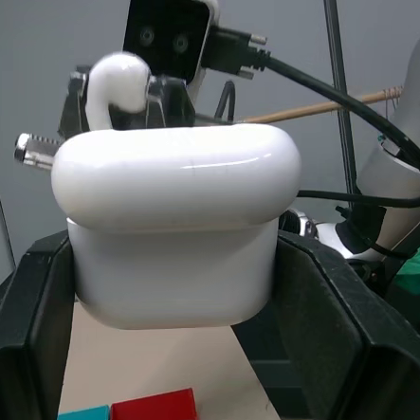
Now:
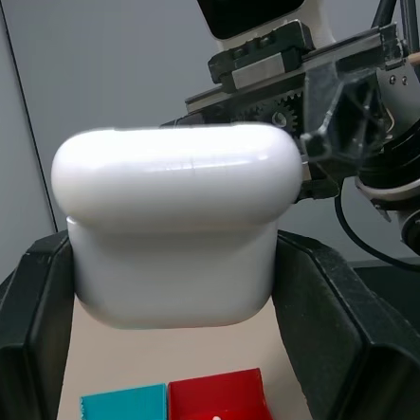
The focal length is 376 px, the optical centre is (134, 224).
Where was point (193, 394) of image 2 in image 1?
[133, 415]
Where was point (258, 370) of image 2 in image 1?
[191, 390]
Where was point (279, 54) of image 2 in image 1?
hidden
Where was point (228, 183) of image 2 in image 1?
moved
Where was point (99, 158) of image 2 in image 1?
moved
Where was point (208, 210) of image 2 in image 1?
moved
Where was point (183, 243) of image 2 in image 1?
moved
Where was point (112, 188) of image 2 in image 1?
moved
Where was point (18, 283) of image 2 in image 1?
on the gripper
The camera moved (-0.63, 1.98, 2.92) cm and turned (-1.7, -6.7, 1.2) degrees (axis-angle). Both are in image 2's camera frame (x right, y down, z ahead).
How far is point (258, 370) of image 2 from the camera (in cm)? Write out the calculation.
Match in image 1: (191, 390)
Lens distortion: small
Corrected for the turn = (191, 390) rotated by (1.7, 6.7, -1.2) degrees = (239, 379)
Parallax in x = 239 - 258 = -19 px
Pixels from centre = 239 - 134 = 105 px
Depth = (focal length * move right - pixels from centre * move ahead) / parallax = (376 * (-0.63) - 105 * 2.92) / (-19) = (-236.88 - 306.6) / (-19) = -543.48 / (-19) = 28.6 cm
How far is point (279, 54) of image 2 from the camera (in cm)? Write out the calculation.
Match in image 1: hidden, so can't triangulate
Depth by eye ≈ 13.0 cm
